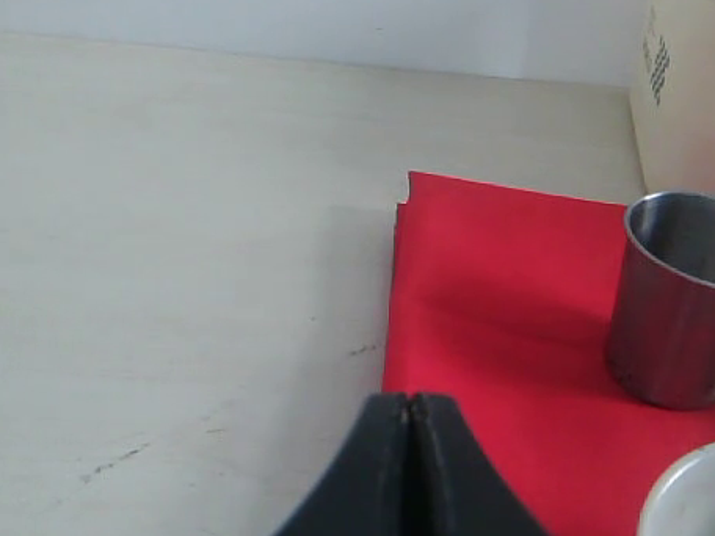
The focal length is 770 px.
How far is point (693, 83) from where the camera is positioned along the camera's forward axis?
1.482ft

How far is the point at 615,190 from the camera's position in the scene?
524 millimetres

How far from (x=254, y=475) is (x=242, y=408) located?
0.04 metres

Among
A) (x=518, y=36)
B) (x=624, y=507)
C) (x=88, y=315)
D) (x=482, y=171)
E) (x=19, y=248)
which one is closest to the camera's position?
(x=624, y=507)

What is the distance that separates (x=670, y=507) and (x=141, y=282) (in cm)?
28.4

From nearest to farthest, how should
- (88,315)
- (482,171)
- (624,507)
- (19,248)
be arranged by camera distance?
(624,507) < (88,315) < (19,248) < (482,171)

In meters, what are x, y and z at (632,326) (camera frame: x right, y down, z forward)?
(0.126, 0.027, 0.348)

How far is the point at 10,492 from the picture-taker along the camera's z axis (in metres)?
0.32

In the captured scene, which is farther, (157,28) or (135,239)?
(157,28)

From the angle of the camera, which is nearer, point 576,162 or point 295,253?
point 295,253

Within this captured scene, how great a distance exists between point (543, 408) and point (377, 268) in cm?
13.1

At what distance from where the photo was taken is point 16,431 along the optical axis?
34.1 centimetres

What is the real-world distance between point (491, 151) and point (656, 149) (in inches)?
4.53

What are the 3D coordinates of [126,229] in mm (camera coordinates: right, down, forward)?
(-134, -23, 460)

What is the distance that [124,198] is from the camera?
485 millimetres

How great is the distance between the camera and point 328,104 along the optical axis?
605mm

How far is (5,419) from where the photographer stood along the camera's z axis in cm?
34.6

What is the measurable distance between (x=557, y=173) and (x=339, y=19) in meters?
0.24

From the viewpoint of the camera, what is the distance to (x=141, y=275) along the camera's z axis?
0.43 m

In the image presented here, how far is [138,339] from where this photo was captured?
0.39 m

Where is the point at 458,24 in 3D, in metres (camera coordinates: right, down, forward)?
(0.085, -0.205, 0.640)

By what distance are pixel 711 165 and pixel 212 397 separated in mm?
323

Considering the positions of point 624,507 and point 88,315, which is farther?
point 88,315
